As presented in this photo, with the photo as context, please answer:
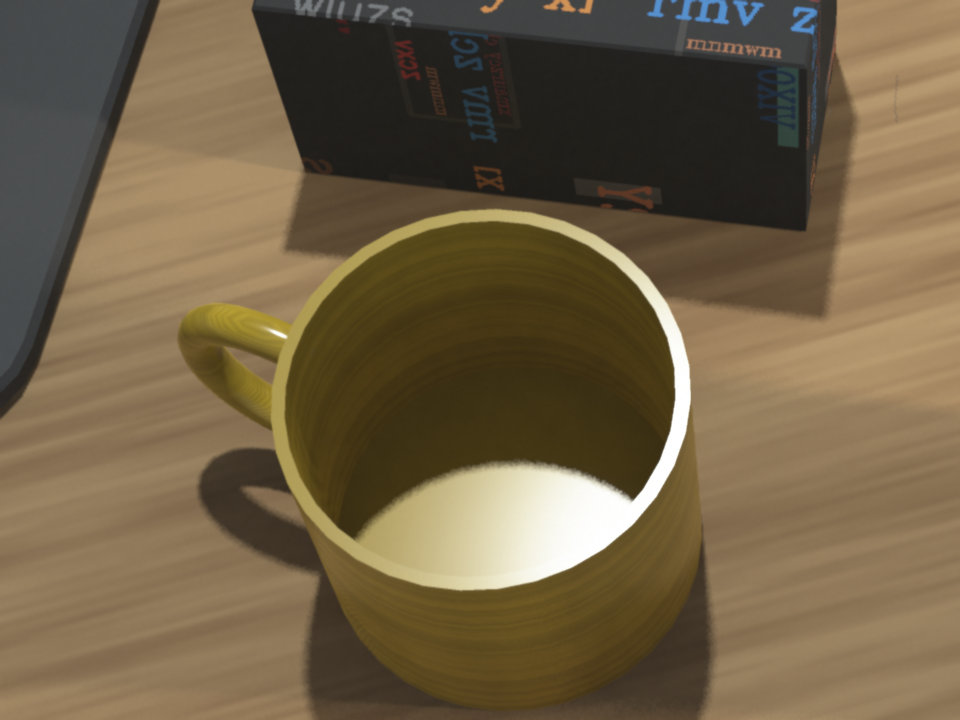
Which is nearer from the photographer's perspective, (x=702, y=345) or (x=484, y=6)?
(x=484, y=6)

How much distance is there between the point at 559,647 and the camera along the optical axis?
584mm

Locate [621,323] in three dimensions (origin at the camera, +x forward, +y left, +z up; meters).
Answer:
(0.604, -0.033, 0.008)

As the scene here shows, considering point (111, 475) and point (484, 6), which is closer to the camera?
point (484, 6)

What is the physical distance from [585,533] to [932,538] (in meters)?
0.083

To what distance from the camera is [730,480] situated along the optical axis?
637 millimetres

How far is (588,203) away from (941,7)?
0.110 m

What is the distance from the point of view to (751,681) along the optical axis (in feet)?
2.013

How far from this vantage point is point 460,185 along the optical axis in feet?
2.226

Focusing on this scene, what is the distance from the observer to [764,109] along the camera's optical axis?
2.019 feet

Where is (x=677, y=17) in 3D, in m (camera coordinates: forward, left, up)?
(0.605, -0.046, 0.080)

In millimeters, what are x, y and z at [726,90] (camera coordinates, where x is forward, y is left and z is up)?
(611, -58, 63)

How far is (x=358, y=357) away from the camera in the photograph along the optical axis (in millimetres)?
614

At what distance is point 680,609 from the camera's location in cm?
62.2

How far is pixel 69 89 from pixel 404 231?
5.93 inches

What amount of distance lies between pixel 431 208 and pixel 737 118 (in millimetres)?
96

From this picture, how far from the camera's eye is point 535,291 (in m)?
0.614

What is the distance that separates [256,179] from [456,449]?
9.9 cm

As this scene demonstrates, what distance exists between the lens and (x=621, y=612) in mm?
585

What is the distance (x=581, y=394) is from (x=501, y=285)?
4.7cm
